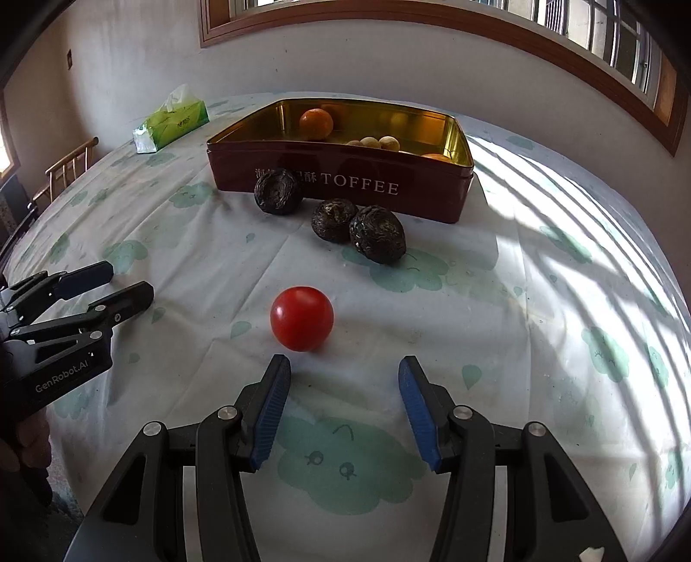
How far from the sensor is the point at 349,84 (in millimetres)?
555

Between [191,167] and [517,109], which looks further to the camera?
[517,109]

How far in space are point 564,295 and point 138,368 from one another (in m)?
0.298

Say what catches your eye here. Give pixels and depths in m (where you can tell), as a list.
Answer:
- red tomato (301, 319): 0.115 m
- wooden chair (70, 166)
- dark red toffee tin (345, 186): 0.197 m

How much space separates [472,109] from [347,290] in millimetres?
642

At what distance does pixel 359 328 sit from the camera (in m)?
0.140

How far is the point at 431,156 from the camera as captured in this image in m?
0.206

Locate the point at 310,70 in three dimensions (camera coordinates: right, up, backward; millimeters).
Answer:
(-95, 632, -553)

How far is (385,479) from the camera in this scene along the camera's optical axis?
0.094m

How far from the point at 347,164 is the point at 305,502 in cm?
20.8

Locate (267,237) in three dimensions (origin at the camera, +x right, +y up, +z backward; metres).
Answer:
(-0.055, 0.041, -0.183)

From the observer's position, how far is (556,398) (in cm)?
10.9

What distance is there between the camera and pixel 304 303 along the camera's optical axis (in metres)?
0.118

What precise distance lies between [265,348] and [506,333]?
138mm

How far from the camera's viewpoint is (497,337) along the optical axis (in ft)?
0.445

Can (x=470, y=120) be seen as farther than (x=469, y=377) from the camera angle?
Yes

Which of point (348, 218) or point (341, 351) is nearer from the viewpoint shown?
point (341, 351)

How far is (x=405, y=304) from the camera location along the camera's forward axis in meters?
0.150
